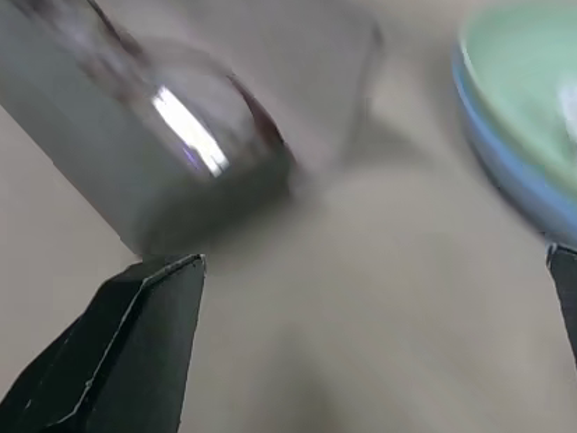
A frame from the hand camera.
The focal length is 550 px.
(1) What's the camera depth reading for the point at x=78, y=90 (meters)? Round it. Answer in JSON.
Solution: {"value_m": 0.16}
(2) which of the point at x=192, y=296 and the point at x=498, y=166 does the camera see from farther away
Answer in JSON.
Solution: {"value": "point at x=498, y=166"}
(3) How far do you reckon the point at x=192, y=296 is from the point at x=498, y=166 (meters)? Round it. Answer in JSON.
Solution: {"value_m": 0.13}
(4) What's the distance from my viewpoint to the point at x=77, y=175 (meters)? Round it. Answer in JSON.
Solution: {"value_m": 0.16}
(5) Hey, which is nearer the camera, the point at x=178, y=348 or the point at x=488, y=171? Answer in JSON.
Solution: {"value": "point at x=178, y=348"}
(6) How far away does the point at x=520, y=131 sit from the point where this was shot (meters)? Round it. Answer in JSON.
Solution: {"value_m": 0.18}
